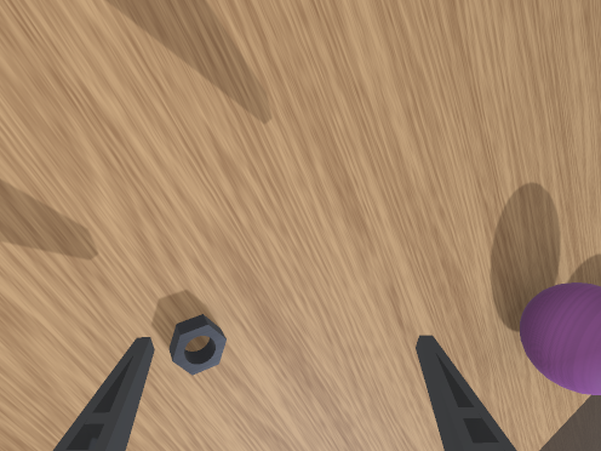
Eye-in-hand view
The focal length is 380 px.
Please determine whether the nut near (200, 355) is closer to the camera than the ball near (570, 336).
yes

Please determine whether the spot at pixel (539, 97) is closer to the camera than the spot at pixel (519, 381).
yes

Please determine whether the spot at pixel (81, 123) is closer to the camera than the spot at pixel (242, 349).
yes

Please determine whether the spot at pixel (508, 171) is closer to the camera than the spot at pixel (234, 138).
no

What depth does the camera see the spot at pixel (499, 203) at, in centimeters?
22.8 cm

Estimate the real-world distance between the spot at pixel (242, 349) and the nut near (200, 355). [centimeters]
2.1 cm

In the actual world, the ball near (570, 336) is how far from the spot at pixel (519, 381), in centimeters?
8.4 cm

